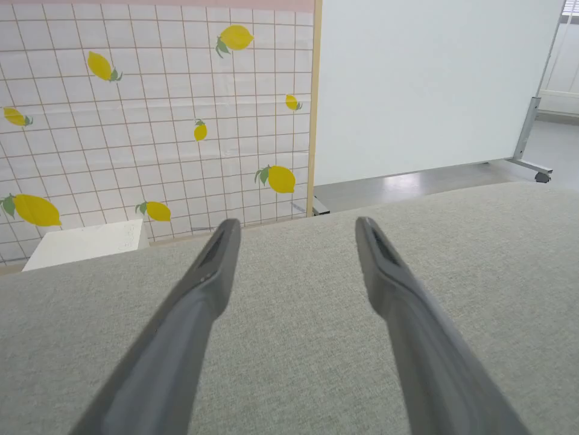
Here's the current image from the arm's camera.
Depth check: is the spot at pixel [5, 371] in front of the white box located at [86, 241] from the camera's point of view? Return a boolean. True
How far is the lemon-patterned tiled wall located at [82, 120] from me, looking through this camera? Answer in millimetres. 596 millimetres.
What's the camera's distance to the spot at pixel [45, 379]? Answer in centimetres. 16 centimetres.
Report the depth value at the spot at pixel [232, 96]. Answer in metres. 0.68 metres.
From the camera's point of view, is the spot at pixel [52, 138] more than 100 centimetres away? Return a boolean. False
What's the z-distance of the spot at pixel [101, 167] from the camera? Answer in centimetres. 65 centimetres.
